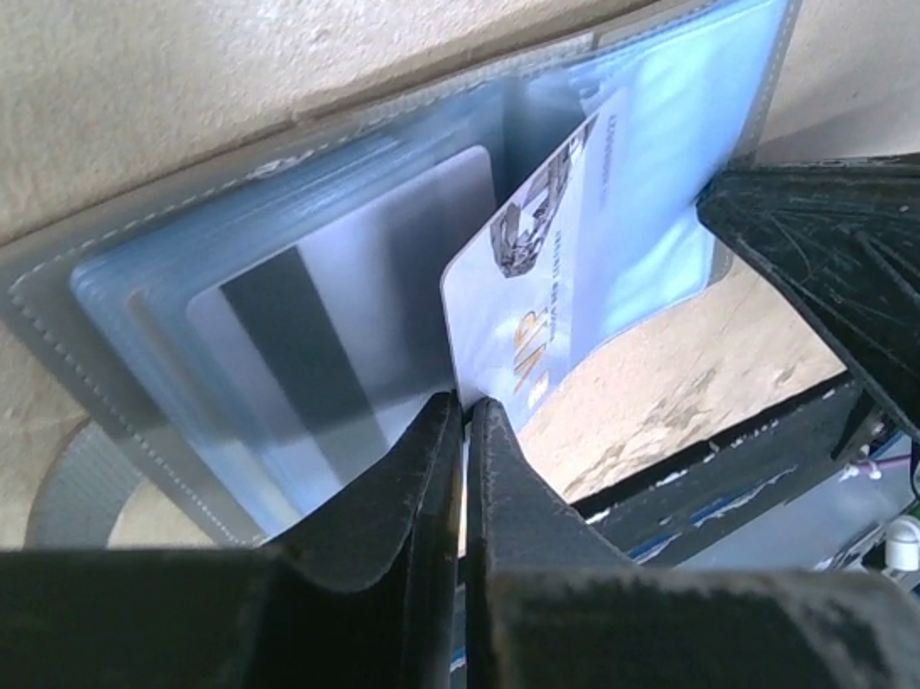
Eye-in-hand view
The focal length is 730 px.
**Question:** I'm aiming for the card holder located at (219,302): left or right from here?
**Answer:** left

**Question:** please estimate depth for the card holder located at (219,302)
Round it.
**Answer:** 5 inches

